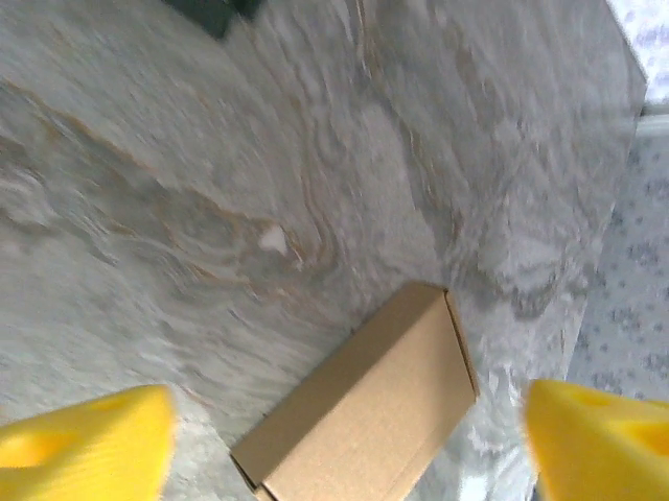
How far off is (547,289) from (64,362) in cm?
54.2

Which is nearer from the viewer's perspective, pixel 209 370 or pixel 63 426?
pixel 63 426

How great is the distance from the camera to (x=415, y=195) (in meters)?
0.35

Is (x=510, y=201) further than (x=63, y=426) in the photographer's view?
Yes

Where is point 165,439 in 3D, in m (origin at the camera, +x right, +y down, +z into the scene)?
(-0.038, 0.042, 0.089)

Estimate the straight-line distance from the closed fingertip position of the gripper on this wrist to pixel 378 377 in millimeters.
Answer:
219

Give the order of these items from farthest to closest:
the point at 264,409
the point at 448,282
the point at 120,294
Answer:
the point at 448,282 > the point at 264,409 > the point at 120,294

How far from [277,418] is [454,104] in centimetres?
30.0

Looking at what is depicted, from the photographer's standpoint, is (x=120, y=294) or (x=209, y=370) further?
(x=209, y=370)

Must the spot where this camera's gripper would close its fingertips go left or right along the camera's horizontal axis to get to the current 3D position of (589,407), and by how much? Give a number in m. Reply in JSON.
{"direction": "right", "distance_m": 0.044}

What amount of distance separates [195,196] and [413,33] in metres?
0.22

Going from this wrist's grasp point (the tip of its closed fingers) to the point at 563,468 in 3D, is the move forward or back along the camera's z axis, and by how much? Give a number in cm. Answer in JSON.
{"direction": "back", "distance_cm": 1.7}

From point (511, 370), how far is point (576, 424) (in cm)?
50.4

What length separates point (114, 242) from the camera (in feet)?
0.71

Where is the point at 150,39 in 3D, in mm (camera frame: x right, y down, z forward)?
(-98, -110, 210)

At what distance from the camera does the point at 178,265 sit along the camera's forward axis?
0.24 meters

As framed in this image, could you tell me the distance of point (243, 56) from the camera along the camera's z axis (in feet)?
0.79

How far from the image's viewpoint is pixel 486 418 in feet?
1.66

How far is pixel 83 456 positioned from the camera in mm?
63

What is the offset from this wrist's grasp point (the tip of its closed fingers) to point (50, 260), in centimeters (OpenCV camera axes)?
(-14.3, -3.0, 10.6)

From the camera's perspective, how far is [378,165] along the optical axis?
1.062 feet

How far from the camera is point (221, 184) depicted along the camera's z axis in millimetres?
247

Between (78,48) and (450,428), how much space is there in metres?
0.39

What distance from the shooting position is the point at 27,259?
19.4cm

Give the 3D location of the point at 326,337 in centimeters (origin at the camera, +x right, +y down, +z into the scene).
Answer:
(-1.0, 6.7, 32.0)

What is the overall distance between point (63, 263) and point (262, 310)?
12.0 centimetres

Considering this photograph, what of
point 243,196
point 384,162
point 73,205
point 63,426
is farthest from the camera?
point 384,162
